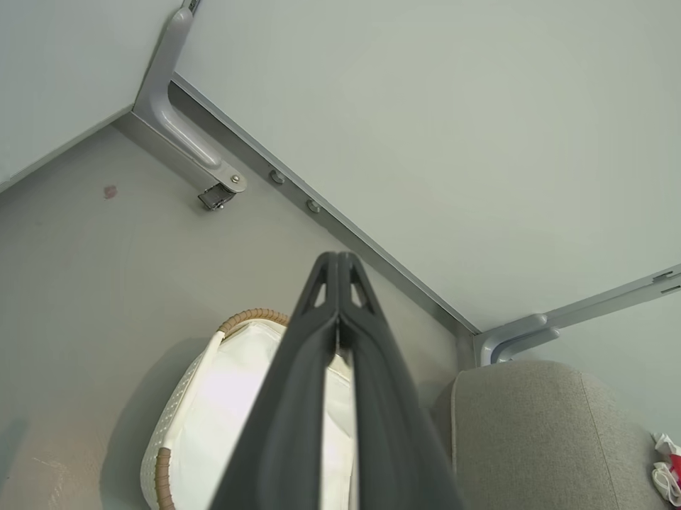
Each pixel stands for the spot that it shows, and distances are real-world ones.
Operator: Report the point-to-point distance between point 20,48 and point 620,239. Reply in plain English.
Robot: A straight line from point 20,48 to point 620,239 would be 35.0 in long.
Operator: For this image, determine the depth of point 20,48. Reply in plain English.
Robot: The distance from the camera to point 20,48 comes out to 9.4 in.
Operator: Which lies at a shorter distance from the camera: point 252,73 or point 352,173? Reply in plain English.
Robot: Measured from the camera, the closer of point 252,73 and point 352,173 is point 252,73.
Operator: Distance of point 121,251 from the lens? Reply in plain English.
Robot: The estimated depth of point 121,251 from the camera is 18.8 in.
Operator: Which one is farther, camera-wise: point 620,239 or point 300,61? Reply in plain English.
Robot: Between point 620,239 and point 300,61, the object deeper in the scene is point 620,239.
Operator: How far away does point 79,40 sit from the point where this was shot? Reply in plain English.
Robot: The estimated depth of point 79,40 from the camera is 11.5 in.
